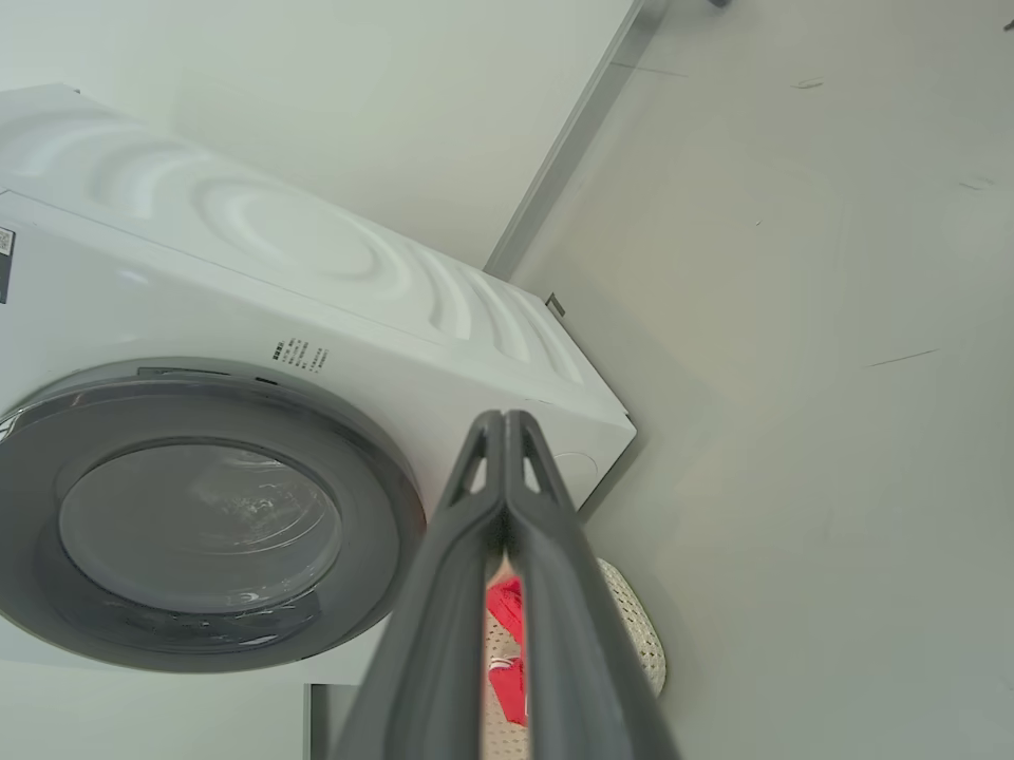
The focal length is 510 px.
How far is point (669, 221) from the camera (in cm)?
79.8
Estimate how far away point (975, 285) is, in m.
0.399
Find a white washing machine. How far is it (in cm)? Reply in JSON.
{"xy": [160, 371], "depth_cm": 46.2}
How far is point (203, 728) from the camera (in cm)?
125.7
